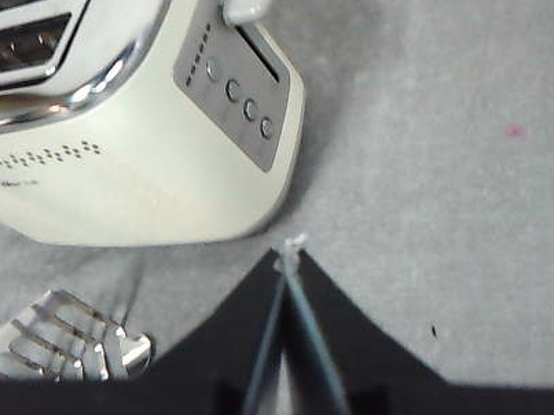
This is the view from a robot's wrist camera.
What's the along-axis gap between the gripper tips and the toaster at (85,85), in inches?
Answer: Still 6.6in.
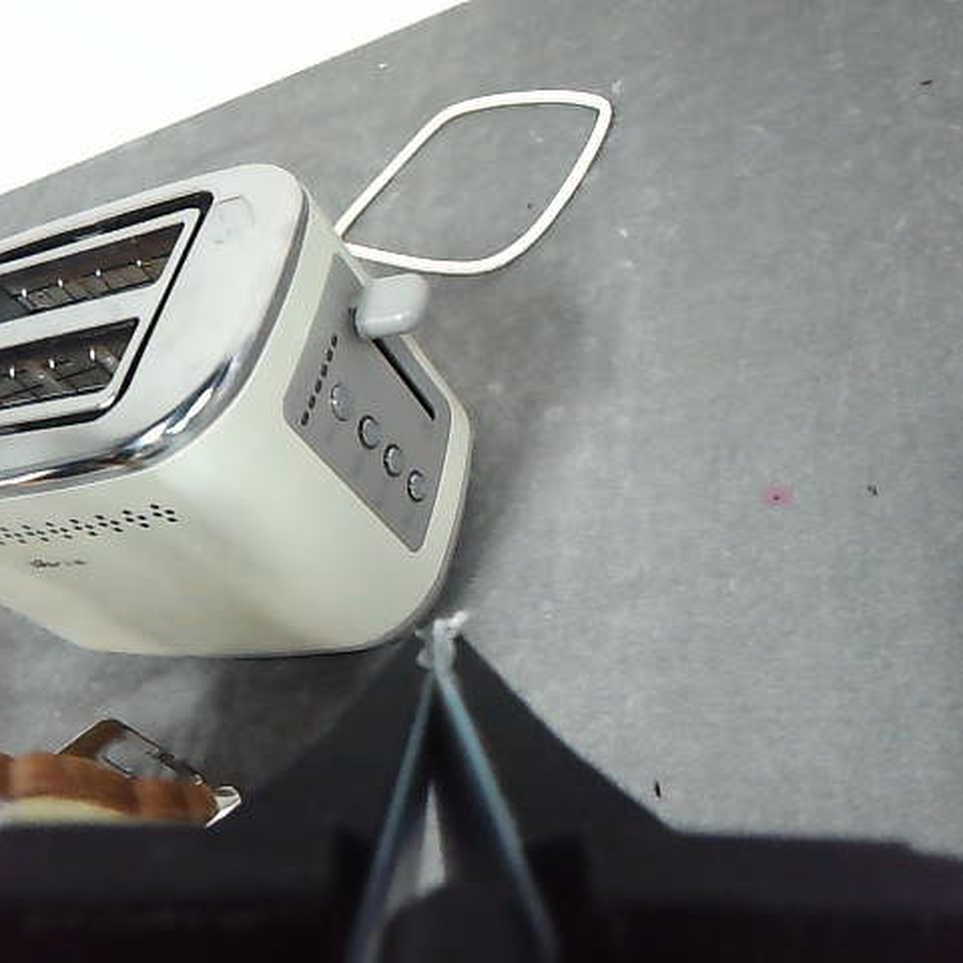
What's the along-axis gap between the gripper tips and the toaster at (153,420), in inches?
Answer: Still 6.6in.
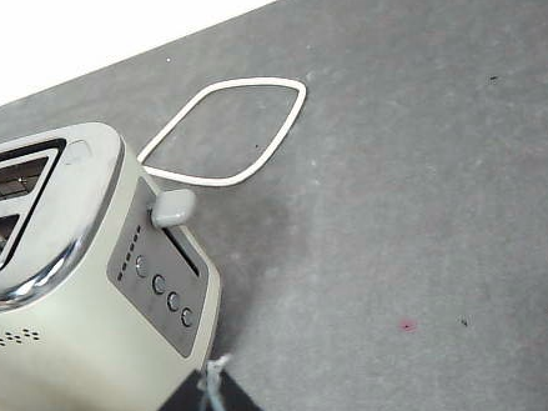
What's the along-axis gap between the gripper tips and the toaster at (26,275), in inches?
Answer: Still 6.6in.
